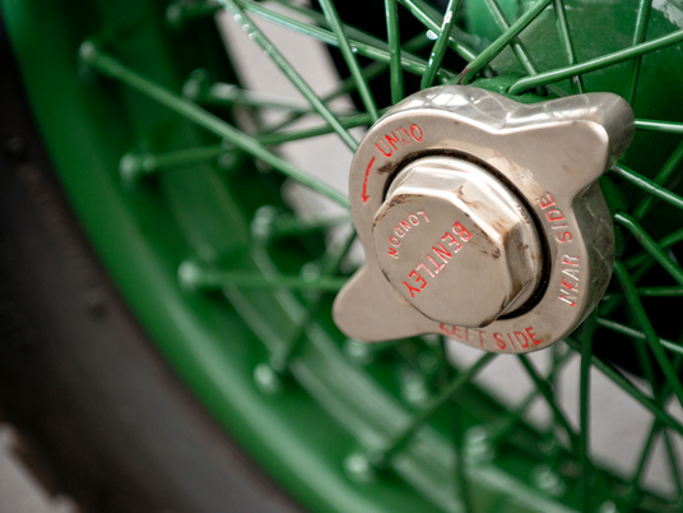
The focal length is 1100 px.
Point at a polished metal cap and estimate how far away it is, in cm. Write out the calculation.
Pixel: (483, 218)
Edges: (338, 323), (631, 111)
Span in pixels = √((631 - 338)² + (323 - 111)²) = 362 px
Physical span ≈ 16.4 cm
Distance = focal length × physical span / span in pixels = 1100 × 16.4 / 362 = 49.8 cm
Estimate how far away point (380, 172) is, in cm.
52.5
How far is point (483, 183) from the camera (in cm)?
49.7
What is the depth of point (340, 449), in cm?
80.9
